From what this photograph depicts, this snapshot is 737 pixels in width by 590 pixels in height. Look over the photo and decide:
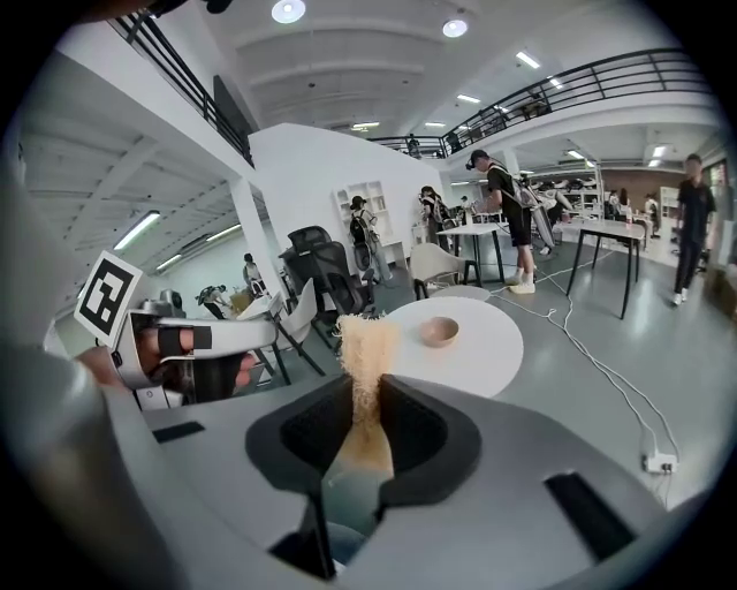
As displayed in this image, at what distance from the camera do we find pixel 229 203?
2963mm

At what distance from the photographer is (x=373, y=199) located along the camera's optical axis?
10.975 feet

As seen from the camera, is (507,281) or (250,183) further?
(250,183)

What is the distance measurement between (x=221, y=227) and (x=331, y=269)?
4830 mm

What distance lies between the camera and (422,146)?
4.582 metres

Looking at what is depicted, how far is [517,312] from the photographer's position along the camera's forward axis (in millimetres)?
1387

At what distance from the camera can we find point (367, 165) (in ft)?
10.312

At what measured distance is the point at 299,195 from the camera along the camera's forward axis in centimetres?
303.0

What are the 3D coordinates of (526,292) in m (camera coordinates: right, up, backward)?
(1.764, -0.014, -1.564)

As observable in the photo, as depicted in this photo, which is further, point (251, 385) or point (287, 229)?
point (287, 229)

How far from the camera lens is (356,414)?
0.328 ft

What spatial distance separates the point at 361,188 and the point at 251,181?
205.4 centimetres

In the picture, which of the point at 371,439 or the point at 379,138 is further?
the point at 379,138

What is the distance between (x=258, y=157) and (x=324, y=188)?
157.4 centimetres

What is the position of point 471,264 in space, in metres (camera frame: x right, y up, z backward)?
(0.751, 0.196, -1.172)

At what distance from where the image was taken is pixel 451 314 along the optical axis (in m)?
0.614

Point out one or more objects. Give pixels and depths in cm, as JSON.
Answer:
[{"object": "bowl", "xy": [438, 333], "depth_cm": 53.1}]

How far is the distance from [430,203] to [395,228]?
896mm
